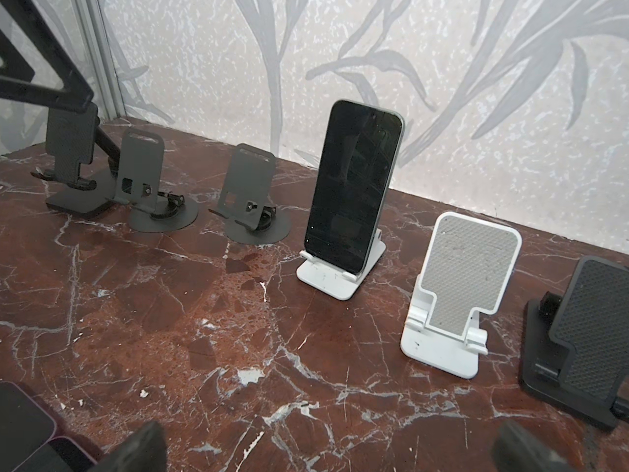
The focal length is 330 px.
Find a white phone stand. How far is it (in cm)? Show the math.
Position in the image: (473, 250)
Edge pixels: (436, 367), (482, 220)
Span in the image = sqrt((482 - 436)**2 + (367 - 220)**2) = 154 px
Actual span ~ 12.2 cm
Depth = focal length * actual span / span in the image = 330 * 12.2 / 154 = 26.1 cm
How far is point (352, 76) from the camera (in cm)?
52.2
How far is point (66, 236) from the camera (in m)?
0.38
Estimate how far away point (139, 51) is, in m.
0.65
